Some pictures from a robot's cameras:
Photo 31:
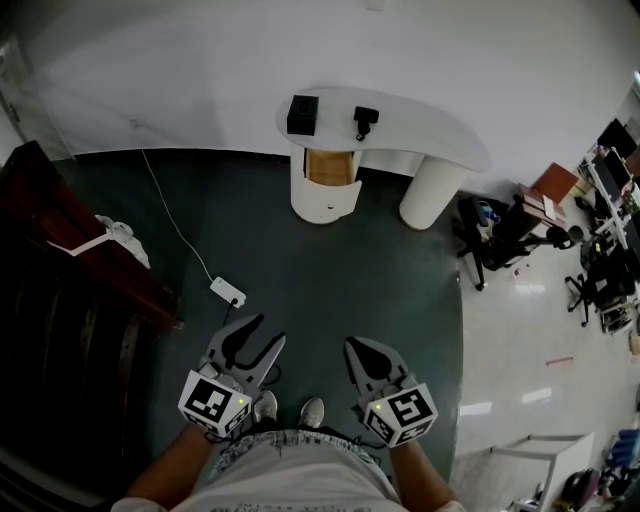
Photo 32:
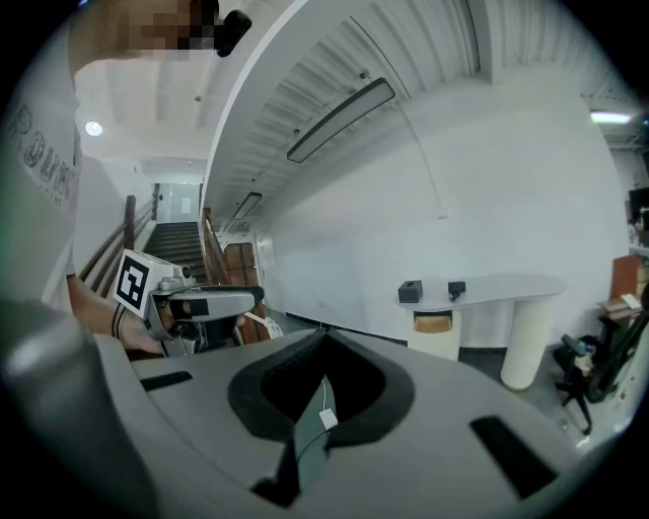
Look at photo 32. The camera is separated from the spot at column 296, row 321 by 2.83m.
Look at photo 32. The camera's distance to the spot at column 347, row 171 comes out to 1.70m.
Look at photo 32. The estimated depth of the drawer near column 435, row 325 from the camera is 0.79m.
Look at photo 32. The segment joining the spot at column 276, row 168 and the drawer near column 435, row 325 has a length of 2.66m.
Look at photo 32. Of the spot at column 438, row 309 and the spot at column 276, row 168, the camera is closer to the spot at column 438, row 309.
